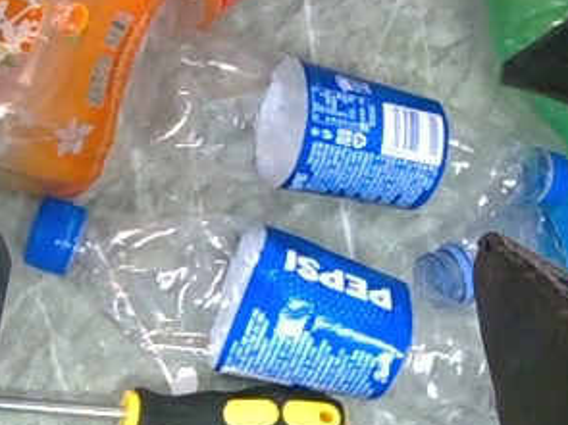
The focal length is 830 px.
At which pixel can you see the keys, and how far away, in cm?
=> The camera can't see the keys from here.
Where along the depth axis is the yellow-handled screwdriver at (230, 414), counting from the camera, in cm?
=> I'd say 36.2 cm.
